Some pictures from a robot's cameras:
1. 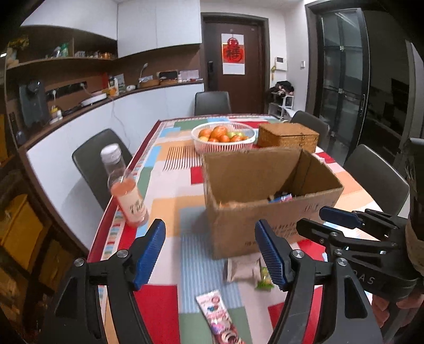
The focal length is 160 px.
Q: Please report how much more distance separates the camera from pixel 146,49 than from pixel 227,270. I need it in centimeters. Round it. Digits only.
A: 106
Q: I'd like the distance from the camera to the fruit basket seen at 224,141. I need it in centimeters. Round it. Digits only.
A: 56
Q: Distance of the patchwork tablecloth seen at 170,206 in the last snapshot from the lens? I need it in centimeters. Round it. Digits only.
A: 41
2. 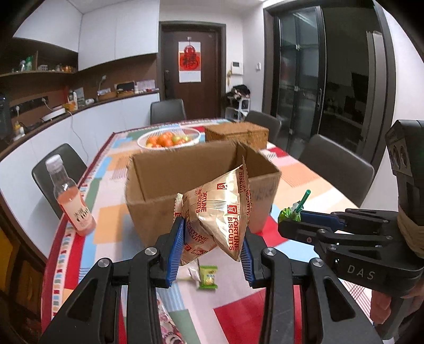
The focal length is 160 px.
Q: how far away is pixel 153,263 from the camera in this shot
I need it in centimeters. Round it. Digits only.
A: 7
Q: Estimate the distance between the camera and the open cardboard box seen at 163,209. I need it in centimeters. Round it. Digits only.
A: 20
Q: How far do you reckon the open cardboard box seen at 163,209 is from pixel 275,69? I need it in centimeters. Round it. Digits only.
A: 209
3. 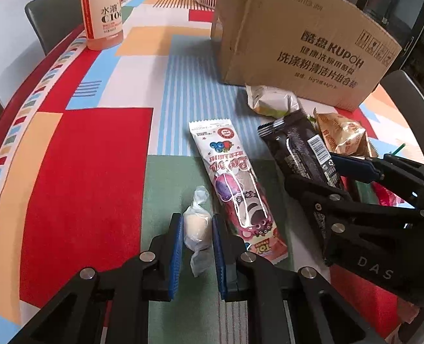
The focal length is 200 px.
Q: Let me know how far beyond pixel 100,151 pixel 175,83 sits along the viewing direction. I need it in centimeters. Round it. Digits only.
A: 6
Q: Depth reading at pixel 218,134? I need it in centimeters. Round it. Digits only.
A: 17
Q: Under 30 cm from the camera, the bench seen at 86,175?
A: Yep.
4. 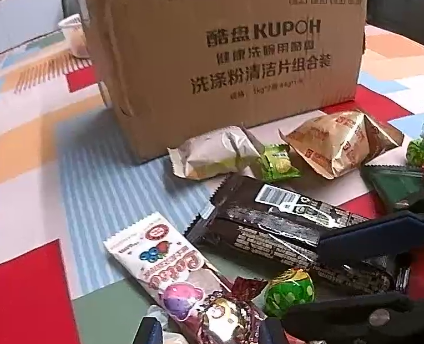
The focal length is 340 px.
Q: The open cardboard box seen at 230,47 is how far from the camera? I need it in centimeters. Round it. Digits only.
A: 24
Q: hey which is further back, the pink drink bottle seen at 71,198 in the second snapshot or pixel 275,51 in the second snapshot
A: pixel 275,51 in the second snapshot
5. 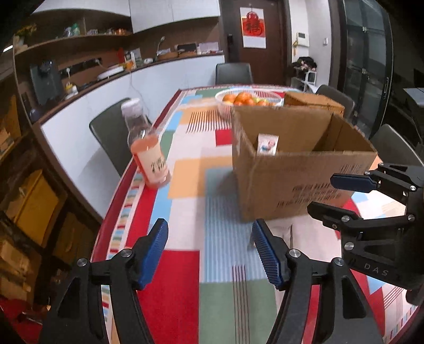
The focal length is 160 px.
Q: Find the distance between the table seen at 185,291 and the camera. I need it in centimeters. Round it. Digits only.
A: 20
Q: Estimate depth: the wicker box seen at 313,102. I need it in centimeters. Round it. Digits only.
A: 46
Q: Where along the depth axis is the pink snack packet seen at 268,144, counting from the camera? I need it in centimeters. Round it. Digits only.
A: 29
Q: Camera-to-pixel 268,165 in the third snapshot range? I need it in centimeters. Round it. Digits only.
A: 17
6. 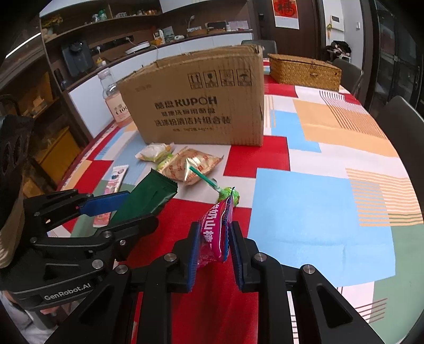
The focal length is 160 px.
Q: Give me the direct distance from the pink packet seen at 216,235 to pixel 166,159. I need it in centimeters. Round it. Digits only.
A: 19
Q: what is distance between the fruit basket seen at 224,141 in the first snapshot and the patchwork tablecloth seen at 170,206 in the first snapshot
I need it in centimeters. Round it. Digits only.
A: 30
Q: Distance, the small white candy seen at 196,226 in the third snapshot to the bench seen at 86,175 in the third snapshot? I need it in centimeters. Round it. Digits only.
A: 10
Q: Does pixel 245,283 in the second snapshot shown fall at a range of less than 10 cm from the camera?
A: Nope.
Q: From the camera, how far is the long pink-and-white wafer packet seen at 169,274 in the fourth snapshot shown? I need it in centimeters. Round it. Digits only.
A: 17
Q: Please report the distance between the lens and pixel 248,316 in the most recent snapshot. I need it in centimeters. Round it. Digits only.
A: 12
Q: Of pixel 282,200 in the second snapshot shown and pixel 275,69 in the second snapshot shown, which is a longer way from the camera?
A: pixel 275,69 in the second snapshot shown
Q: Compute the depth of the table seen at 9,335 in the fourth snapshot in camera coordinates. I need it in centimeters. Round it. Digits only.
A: 15
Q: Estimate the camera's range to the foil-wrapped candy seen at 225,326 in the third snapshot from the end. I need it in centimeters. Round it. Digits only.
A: 13
